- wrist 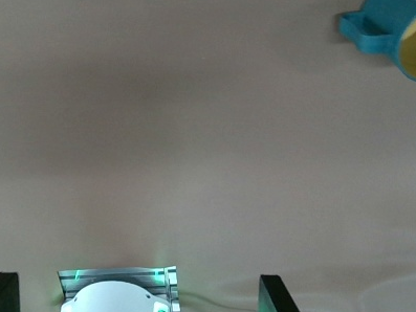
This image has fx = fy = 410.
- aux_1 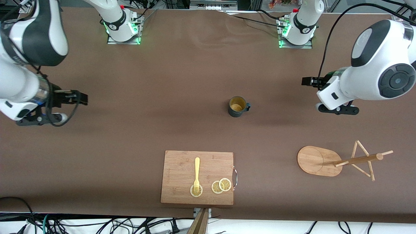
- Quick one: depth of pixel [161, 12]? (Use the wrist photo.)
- 428 mm
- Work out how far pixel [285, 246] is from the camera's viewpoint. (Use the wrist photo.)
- 670 mm
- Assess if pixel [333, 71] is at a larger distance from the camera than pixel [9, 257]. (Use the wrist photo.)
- No
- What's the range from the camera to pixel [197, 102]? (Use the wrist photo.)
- 499 mm
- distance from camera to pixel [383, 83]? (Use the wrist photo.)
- 508 mm
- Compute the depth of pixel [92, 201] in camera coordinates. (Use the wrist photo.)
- 583 mm
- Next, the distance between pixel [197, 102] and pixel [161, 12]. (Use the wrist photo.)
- 119 mm
